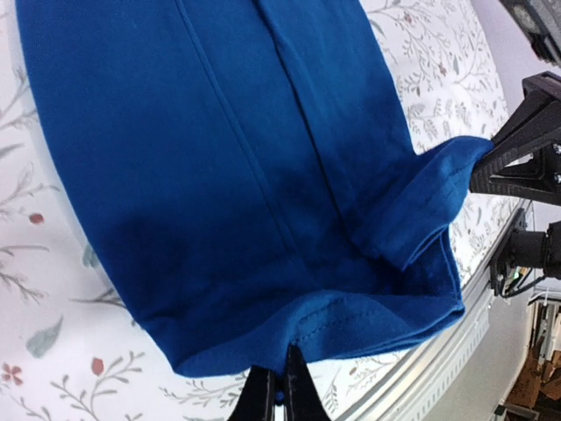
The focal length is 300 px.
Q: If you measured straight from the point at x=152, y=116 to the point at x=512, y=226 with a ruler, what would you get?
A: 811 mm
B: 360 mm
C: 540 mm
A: C
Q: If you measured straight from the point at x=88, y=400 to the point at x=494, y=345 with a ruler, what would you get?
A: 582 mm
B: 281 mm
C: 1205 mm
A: A
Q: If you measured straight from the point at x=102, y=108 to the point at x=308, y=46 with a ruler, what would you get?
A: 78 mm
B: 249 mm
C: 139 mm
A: C
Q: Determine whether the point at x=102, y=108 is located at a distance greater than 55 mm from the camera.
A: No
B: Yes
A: B
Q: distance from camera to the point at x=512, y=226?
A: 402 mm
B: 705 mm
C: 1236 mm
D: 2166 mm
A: A
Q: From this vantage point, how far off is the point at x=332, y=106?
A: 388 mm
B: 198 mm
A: B
